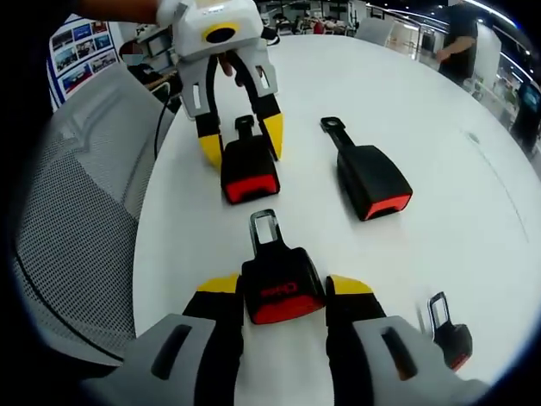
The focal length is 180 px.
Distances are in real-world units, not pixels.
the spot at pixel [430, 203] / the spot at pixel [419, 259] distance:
7.1 centimetres
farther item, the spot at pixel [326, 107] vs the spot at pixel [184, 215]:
the spot at pixel [326, 107]
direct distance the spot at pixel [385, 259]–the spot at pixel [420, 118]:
30.5 centimetres
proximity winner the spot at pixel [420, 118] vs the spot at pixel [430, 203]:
the spot at pixel [430, 203]
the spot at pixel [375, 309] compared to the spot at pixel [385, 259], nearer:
the spot at pixel [375, 309]
